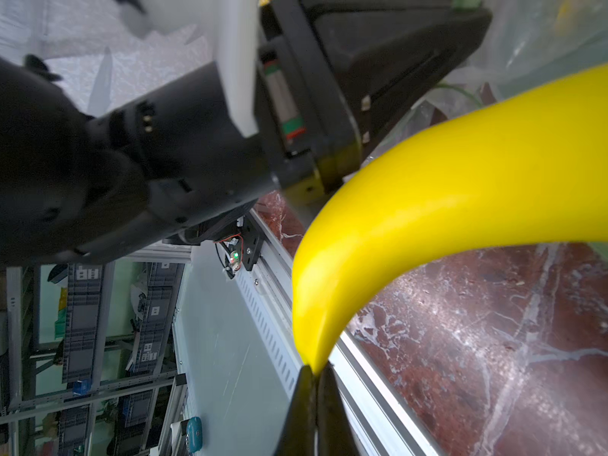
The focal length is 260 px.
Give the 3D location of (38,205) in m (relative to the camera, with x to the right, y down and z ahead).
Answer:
(-0.075, -0.006, 0.076)

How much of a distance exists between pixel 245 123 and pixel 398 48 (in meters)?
0.06

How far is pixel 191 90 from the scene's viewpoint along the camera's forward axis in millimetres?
99

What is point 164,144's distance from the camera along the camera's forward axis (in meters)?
0.10

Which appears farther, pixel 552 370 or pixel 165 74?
pixel 165 74

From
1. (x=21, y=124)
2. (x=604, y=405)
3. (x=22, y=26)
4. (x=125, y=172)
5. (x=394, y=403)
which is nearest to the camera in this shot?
(x=21, y=124)

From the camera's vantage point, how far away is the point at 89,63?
1.795 feet

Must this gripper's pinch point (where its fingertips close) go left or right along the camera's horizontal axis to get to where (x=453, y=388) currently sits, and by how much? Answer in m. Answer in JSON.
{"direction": "right", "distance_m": 0.097}

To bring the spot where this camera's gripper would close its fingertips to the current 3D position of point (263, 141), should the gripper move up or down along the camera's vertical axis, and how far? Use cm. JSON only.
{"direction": "up", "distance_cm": 7.6}

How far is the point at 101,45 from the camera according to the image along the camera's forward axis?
54.3 cm

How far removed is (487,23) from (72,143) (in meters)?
0.16

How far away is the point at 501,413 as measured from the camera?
0.15m

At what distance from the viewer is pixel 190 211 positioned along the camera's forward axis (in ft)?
0.38

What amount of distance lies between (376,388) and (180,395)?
69.5cm

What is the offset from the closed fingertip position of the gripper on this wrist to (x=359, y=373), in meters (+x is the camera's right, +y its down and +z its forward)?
(0.047, 0.074, 0.139)

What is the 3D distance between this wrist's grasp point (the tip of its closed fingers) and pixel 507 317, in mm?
130

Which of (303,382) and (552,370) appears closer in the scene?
(303,382)

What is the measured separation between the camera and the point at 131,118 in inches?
3.98

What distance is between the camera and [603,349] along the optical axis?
11.7cm

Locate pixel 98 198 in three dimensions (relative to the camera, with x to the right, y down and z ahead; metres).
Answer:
(-0.068, -0.009, 0.089)

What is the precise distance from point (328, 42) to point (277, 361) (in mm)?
343

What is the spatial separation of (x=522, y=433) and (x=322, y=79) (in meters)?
0.20

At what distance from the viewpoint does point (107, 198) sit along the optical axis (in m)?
0.09

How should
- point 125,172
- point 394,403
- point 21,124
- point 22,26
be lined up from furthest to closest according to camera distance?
point 22,26
point 394,403
point 125,172
point 21,124

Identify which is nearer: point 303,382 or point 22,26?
point 303,382

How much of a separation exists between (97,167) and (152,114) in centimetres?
2.7

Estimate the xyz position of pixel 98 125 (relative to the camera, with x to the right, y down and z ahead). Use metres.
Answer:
(-0.078, -0.036, 0.101)
